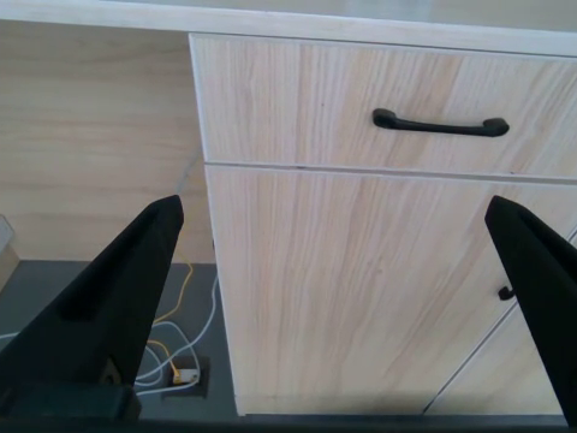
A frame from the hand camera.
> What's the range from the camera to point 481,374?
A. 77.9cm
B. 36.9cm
A
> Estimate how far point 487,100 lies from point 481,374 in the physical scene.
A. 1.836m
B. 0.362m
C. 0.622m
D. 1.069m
C
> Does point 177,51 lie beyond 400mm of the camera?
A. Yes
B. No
A
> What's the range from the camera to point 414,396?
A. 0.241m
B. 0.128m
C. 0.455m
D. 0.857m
D
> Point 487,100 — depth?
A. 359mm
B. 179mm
A
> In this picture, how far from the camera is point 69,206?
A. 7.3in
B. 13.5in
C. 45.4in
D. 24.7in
C
